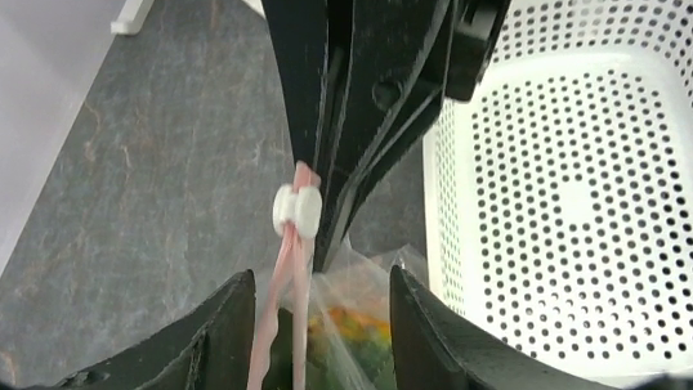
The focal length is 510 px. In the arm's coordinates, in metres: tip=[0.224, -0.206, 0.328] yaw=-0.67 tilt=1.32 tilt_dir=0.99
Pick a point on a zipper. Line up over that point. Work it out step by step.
Zipper: at (296, 209)
Where the gripper would land: (451, 386)
Offset right in the picture ≈ -0.006 m
Offset up in the picture ≈ 0.024 m
Picture right, in the arm's axes = (cos(yaw), sin(yaw)) = (cos(-0.67), sin(-0.67)) = (0.784, -0.621)
Picture up, in the arm's axes = (-sin(yaw), cos(yaw)) = (0.621, 0.784)
Move = offset right · picture right + offset up · picture up = -0.006 · (0.784, -0.621) + 0.024 · (0.621, 0.784) = (0.010, 0.023) m
New position = tip + move = (0.224, -0.206) + (0.010, 0.023) = (0.234, -0.183) m
Distance to move = √(0.010² + 0.023²) = 0.025 m
Lined up already (within 0.02 m)? 0.025 ≥ 0.02, so no
